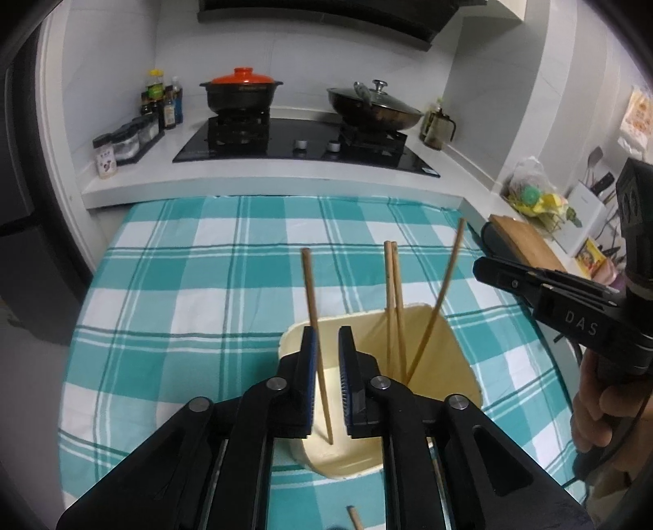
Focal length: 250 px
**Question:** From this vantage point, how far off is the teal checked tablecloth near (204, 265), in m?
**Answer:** 0.375 m

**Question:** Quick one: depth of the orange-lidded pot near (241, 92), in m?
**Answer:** 0.521 m

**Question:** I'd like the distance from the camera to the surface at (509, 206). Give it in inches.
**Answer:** 26.9 in

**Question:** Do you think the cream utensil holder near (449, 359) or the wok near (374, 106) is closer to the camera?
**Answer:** the cream utensil holder

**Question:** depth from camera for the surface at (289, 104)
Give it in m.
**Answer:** 0.857 m

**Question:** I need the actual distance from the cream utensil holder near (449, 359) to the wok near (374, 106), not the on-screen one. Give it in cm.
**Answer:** 63.4 cm

